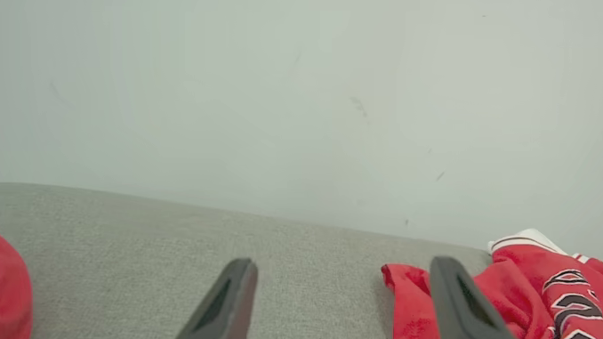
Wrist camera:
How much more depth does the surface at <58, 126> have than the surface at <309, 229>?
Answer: 19.9 centimetres
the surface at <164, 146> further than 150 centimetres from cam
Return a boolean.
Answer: false
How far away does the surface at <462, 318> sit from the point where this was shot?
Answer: 7.8 centimetres
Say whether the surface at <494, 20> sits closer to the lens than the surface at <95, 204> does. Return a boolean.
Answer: false
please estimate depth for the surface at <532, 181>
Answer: 68.0 centimetres
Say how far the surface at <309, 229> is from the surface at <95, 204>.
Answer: 18.5 centimetres
